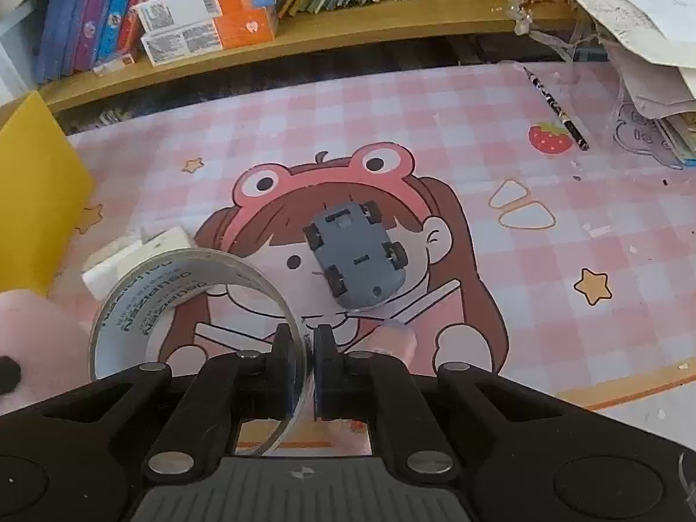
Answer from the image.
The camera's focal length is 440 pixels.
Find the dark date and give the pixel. No dark date in this image
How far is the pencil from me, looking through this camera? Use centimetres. 32.2 cm
